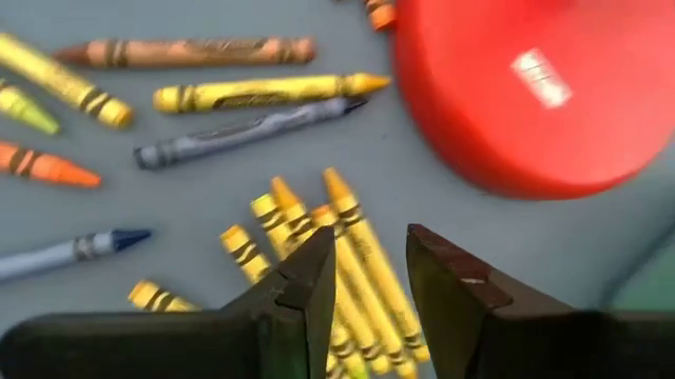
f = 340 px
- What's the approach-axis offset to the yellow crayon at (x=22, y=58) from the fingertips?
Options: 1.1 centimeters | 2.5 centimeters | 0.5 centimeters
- 2.5 centimeters
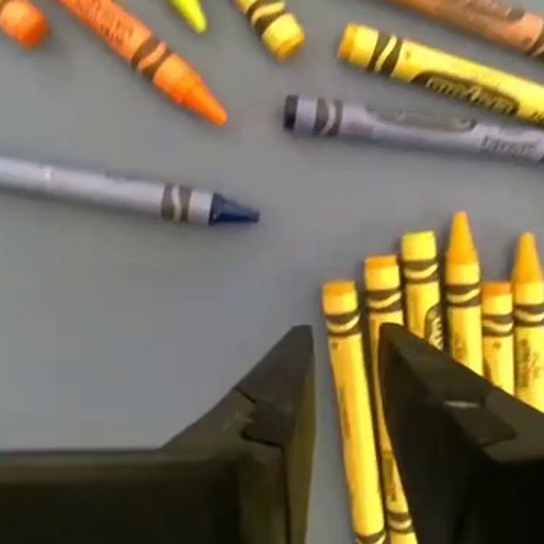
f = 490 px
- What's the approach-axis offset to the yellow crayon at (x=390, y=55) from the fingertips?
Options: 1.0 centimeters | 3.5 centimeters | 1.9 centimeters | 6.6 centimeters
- 3.5 centimeters
